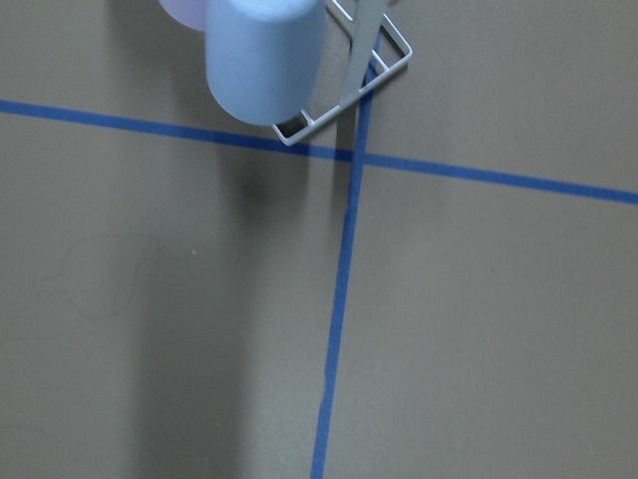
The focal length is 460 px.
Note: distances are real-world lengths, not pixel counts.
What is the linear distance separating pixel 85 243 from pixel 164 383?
0.458ft

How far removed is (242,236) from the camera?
0.404 m

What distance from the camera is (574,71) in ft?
1.399

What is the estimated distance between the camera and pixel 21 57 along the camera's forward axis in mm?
422

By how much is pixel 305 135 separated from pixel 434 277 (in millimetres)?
171

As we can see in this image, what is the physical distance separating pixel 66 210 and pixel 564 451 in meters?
0.475

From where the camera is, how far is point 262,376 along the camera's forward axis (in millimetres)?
389

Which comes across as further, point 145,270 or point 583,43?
point 583,43

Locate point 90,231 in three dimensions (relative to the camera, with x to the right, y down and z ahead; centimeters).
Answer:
(-20.0, -0.6, 40.2)

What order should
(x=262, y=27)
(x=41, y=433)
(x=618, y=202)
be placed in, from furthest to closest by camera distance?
(x=618, y=202), (x=41, y=433), (x=262, y=27)

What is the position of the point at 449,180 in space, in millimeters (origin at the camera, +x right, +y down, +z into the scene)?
(116, -52, 412)

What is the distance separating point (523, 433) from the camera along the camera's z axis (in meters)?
0.386

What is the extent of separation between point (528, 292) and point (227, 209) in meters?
0.274

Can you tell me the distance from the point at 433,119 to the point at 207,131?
0.205 meters

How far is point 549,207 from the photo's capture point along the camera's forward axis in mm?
410

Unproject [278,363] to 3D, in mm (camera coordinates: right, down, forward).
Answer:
(-34, 107, 390)

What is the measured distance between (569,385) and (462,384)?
92 mm

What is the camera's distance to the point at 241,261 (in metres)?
0.401

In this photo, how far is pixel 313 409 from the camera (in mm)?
386

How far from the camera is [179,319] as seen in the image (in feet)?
1.292

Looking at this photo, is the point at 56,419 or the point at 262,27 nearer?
the point at 262,27

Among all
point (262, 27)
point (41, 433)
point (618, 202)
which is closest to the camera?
point (262, 27)
